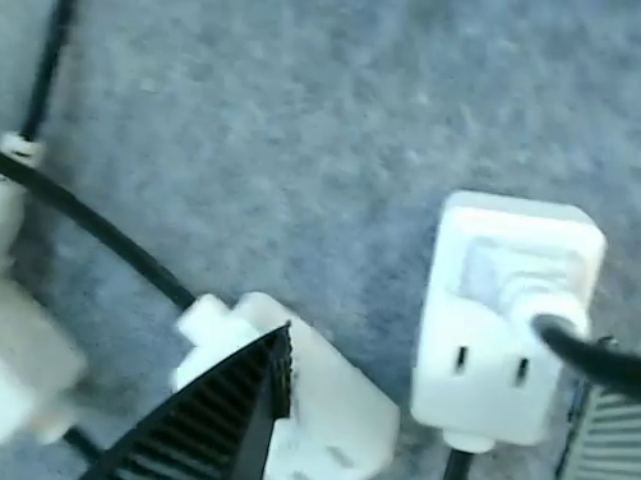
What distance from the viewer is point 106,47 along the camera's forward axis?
146 mm

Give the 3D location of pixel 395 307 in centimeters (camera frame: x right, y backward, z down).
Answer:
(1.9, -14.5, 1.7)

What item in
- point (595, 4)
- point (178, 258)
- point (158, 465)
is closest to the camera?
point (158, 465)

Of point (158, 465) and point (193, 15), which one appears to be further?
point (193, 15)

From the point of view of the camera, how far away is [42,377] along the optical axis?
6.02 inches

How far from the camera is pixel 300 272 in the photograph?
0.15 meters

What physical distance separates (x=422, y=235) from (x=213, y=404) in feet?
0.21

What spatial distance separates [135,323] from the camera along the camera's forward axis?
0.17m

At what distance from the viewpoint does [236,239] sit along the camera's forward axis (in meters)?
0.15

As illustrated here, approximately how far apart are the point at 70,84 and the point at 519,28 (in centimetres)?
10.9

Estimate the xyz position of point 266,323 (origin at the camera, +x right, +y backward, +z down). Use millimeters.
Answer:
(-14, -144, 21)

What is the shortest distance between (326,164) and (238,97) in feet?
0.09

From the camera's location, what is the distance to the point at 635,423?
0.310 feet

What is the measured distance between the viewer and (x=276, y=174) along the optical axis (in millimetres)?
144

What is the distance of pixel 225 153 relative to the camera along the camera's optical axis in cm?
14.6

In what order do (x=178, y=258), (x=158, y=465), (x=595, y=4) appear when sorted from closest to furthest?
(x=158, y=465)
(x=595, y=4)
(x=178, y=258)

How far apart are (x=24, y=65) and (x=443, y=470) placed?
154 millimetres

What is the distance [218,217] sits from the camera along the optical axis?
5.92 inches

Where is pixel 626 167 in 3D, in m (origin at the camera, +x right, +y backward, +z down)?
(0.065, -0.125, -0.015)

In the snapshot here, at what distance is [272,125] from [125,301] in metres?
0.07

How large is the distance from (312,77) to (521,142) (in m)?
0.05
